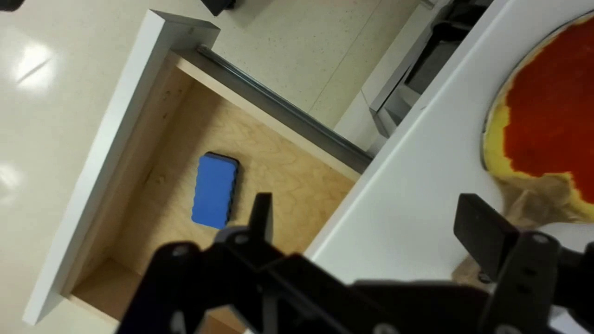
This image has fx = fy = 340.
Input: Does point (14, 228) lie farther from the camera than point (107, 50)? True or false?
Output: True.
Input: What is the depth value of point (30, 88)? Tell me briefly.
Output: Seen from the camera, point (30, 88) lies at a depth of 1.34 m.
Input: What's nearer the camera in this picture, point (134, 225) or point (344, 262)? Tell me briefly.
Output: Point (134, 225) and point (344, 262) differ in depth, and the closer of them is point (344, 262).
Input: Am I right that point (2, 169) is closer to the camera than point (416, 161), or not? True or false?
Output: False.
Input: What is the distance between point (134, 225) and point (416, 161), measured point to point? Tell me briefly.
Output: The distance from point (134, 225) to point (416, 161) is 0.47 m.
